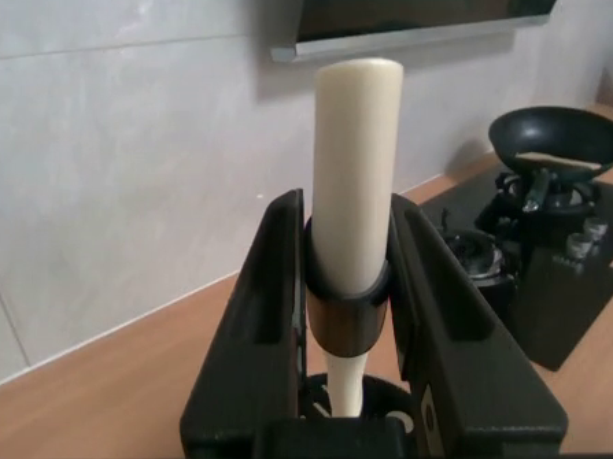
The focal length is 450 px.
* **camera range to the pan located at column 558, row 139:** 97.2 centimetres.
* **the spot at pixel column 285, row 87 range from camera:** 76.2 centimetres.
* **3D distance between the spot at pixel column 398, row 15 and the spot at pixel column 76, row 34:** 43.7 centimetres.
